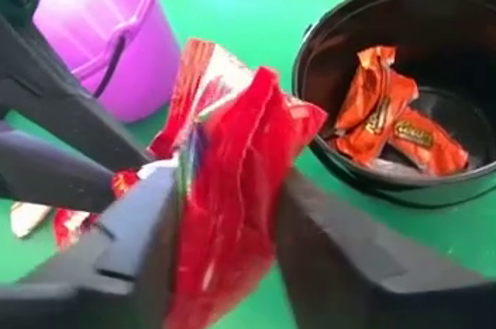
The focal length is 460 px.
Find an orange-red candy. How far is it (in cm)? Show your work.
Location: (422, 139)
Edge pixels: (414, 163), (442, 129)
Apparent span = sqrt((442 - 414)^2 + (163 - 129)^2) = 44 px
Real span: about 3.2 cm
Distance = focal length * real span / apparent span = 460 * 3.2 / 44 = 33.5 cm
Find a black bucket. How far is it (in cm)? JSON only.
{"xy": [478, 45], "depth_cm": 31.3}
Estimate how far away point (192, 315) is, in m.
0.101
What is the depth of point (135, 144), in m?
0.120
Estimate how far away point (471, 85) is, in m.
0.345
